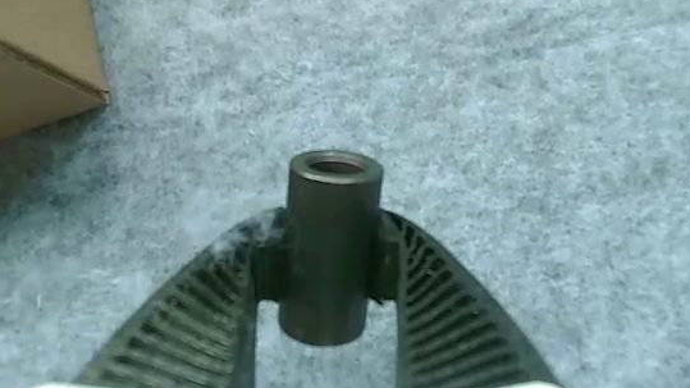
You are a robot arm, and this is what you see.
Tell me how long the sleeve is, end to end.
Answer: 3.8 cm
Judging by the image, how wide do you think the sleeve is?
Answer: 1.8 cm
